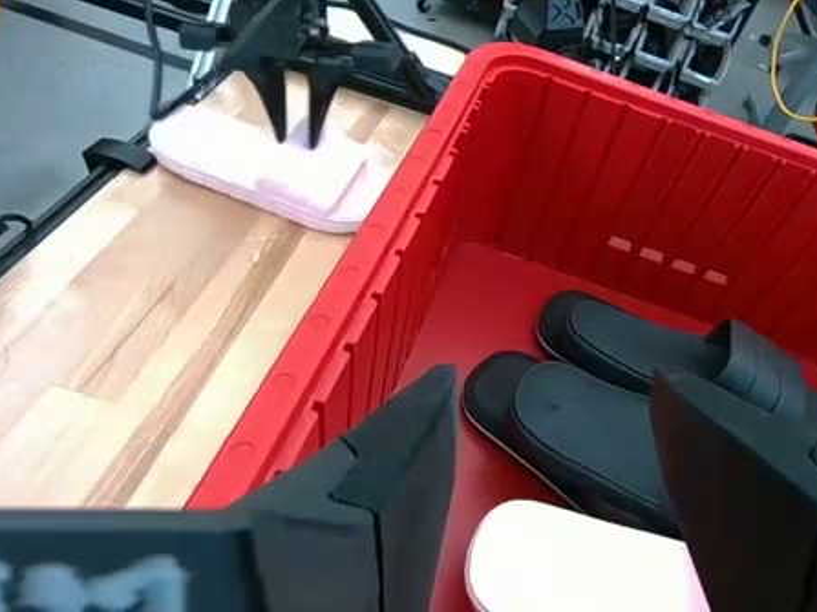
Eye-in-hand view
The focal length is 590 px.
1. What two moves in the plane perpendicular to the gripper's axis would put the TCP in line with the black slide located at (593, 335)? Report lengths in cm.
right: 6.7 centimetres and down: 14.7 centimetres
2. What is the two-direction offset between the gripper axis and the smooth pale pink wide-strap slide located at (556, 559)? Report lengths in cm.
right: 2.6 centimetres and down: 22.2 centimetres
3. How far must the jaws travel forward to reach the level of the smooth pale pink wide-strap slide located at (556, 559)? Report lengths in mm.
177 millimetres
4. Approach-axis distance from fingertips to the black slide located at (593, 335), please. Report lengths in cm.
33.1 centimetres
